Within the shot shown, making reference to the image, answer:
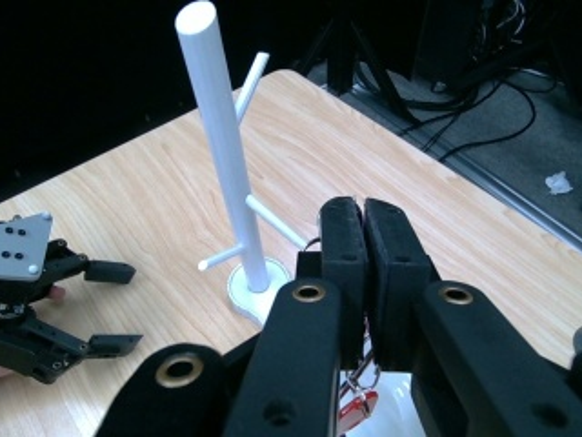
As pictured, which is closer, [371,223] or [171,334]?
[371,223]

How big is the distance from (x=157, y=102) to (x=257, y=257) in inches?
43.09

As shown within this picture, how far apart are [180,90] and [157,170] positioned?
2.887 ft

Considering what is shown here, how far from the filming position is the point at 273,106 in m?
0.566

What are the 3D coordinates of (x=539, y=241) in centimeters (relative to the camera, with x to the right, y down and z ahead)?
(26.0, 2.4, 39.0)

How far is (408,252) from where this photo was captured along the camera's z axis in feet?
0.265

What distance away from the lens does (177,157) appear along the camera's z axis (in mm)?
514

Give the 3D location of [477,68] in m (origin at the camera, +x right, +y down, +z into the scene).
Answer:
(0.740, -0.596, 1.500)

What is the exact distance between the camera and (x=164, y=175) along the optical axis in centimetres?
49.6

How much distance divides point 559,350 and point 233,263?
0.310 metres

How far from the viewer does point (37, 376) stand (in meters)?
0.298

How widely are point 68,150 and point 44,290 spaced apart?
39.02 inches

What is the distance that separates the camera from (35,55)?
40.02 inches

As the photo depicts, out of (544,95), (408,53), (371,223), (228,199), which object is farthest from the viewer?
(544,95)

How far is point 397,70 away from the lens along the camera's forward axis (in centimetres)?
149.6

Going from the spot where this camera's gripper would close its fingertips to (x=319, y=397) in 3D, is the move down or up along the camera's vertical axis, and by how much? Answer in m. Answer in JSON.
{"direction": "down", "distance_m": 0.016}

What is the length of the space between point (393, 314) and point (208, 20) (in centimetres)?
16.2

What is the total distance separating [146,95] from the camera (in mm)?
1238

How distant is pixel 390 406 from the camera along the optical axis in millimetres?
294

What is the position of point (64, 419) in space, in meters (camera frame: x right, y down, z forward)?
(-0.179, 0.160, 0.330)

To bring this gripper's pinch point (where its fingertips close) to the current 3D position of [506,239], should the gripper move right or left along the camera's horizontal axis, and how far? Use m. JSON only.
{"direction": "right", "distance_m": 0.207}

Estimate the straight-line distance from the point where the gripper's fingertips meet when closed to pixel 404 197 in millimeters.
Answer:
350

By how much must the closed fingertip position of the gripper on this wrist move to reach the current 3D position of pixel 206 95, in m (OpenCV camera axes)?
(-0.062, -0.069, 0.096)

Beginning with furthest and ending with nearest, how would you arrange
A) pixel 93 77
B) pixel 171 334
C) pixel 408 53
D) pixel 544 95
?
1. pixel 544 95
2. pixel 408 53
3. pixel 93 77
4. pixel 171 334

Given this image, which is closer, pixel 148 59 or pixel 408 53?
pixel 148 59

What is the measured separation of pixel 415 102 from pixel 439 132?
15.7cm

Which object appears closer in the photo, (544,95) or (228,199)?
(228,199)
